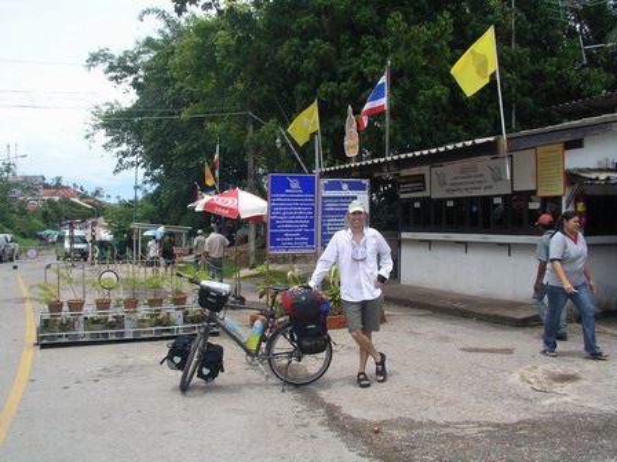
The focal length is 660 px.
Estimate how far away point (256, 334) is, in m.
6.284
